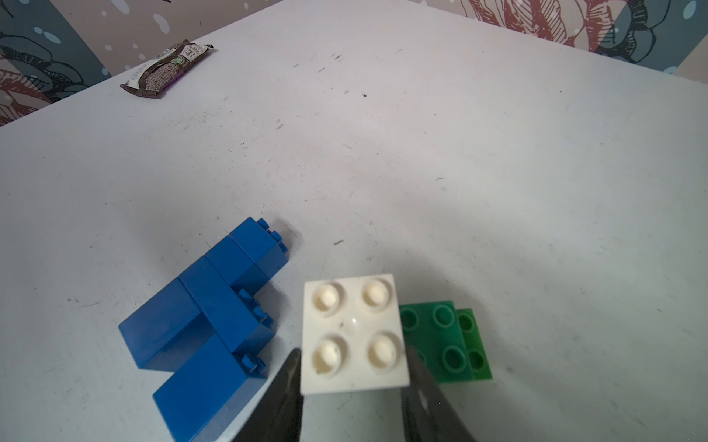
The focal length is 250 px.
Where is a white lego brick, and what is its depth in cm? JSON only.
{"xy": [352, 333], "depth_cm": 7.8}
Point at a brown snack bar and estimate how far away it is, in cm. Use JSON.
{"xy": [166, 68], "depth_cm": 33.8}
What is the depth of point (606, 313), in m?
0.17
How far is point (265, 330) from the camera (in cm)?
15.4
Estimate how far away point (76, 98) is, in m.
0.34
